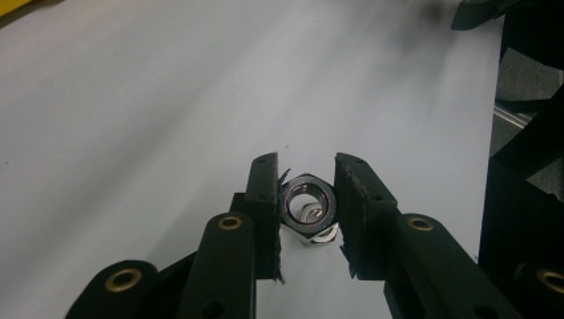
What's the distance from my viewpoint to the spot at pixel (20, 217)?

13.3cm.

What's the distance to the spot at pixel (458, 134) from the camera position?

21.5cm.

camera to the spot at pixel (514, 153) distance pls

41.4cm.

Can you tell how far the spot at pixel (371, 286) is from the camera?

15.2cm.

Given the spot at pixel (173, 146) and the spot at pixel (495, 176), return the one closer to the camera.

The spot at pixel (173, 146).

